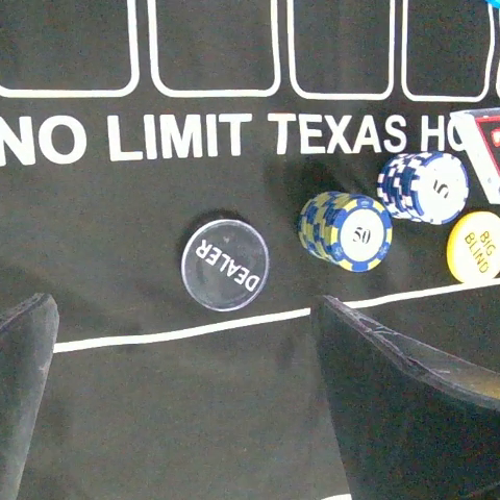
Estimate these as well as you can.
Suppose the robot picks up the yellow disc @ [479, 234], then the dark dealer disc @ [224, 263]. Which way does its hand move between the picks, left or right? Left
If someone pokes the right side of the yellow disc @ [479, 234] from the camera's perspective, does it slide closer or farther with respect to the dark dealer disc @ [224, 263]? Closer
